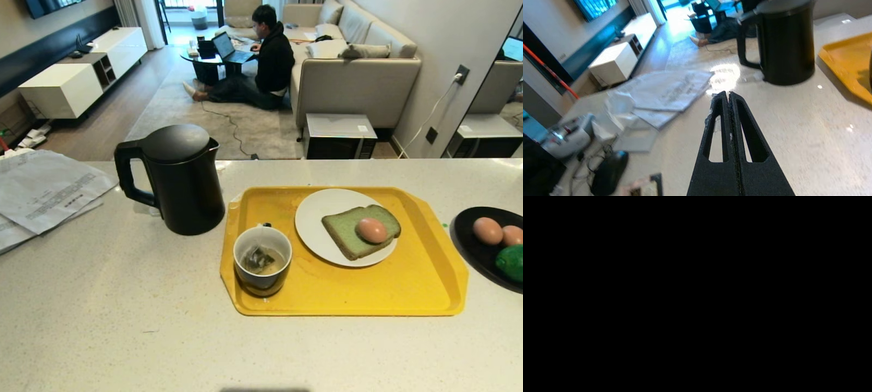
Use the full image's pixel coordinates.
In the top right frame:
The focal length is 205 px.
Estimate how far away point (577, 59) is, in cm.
253.9
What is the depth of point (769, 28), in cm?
44.0
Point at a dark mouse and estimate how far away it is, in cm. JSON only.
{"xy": [609, 172], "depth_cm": 45.7}
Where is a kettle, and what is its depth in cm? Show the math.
Position in the image: (784, 40)
Opposite edges: (736, 37), (813, 39)
Size in the image = sqrt((813 - 736)^2 + (39 - 37)^2) = 77 px
True size ≈ 17.4 cm
Depth = focal length * true size / size in the image = 205 * 17.4 / 77 = 46.3 cm
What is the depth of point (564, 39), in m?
2.402
